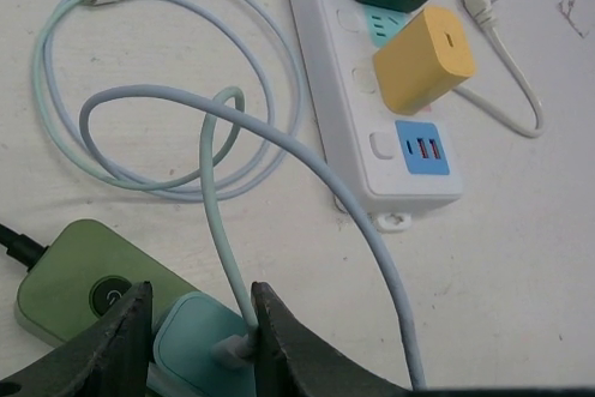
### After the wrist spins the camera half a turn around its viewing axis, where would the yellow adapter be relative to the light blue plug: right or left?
left

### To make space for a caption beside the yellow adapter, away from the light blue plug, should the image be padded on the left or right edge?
right

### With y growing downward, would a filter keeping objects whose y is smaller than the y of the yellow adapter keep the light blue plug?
no

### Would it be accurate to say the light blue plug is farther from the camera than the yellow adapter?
no

